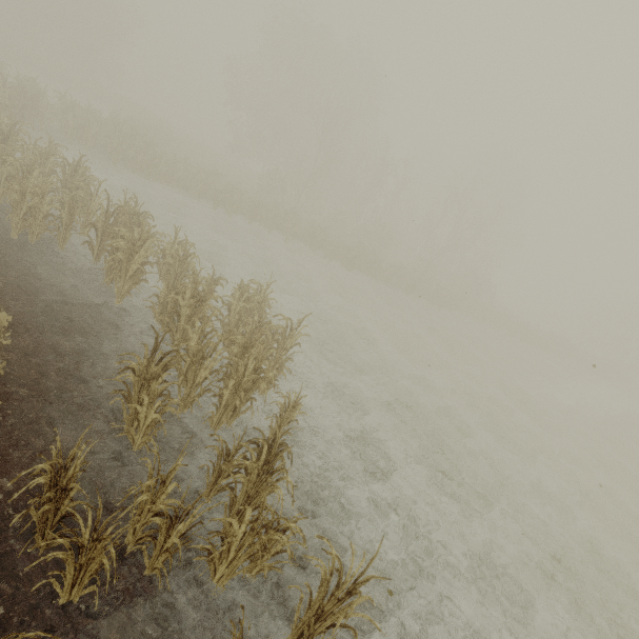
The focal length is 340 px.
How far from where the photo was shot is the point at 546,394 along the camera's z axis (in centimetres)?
2194

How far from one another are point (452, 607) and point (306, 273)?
1574 centimetres

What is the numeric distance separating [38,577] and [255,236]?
18604 mm

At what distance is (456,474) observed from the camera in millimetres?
9324

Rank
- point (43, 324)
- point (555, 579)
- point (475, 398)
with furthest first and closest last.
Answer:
point (475, 398)
point (555, 579)
point (43, 324)

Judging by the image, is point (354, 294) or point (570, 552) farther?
point (354, 294)

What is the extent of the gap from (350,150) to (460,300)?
26.8 m

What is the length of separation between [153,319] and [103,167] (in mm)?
13821

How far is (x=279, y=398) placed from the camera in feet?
27.3

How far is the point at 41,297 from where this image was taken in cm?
731

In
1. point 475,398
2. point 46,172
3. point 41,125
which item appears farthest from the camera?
point 41,125

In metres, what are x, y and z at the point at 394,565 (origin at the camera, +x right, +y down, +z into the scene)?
(1.32, 4.34, 5.91)

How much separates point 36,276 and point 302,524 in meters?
7.93

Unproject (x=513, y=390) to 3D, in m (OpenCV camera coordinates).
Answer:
(11.02, 4.00, 18.99)

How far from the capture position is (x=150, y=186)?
18.7m

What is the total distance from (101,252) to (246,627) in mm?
9315

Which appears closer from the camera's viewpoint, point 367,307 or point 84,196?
point 84,196

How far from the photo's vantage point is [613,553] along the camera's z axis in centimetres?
989

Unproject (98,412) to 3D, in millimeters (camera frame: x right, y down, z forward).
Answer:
(-3675, 1538, 5658)

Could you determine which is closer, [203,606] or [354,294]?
[203,606]

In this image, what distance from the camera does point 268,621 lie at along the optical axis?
170 inches
